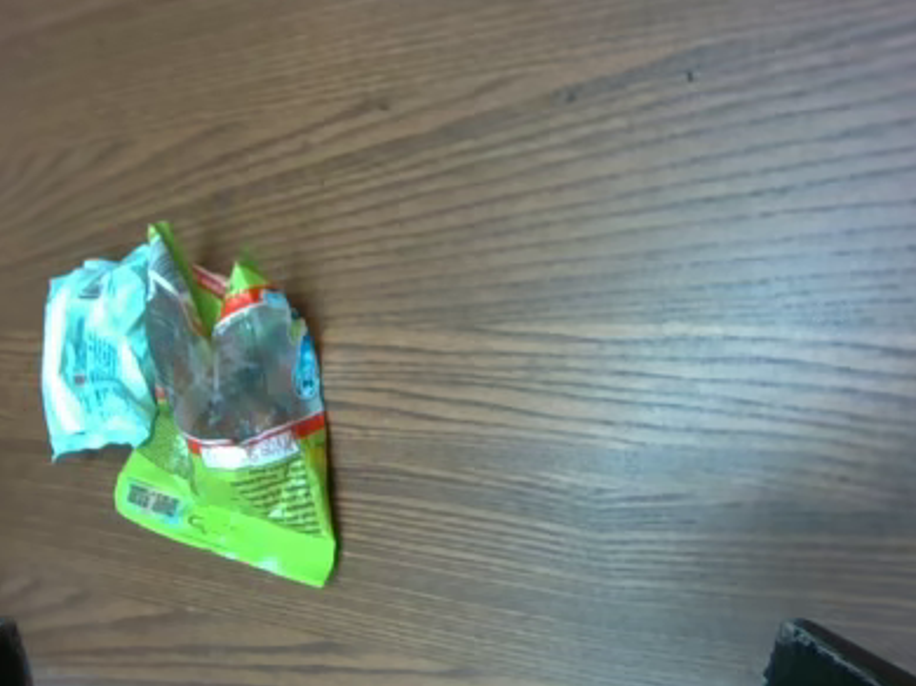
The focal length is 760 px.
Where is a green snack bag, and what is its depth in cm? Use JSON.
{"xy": [224, 475], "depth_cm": 37.9}
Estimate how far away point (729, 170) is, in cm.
32.1
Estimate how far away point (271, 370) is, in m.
0.386
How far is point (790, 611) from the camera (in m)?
0.304
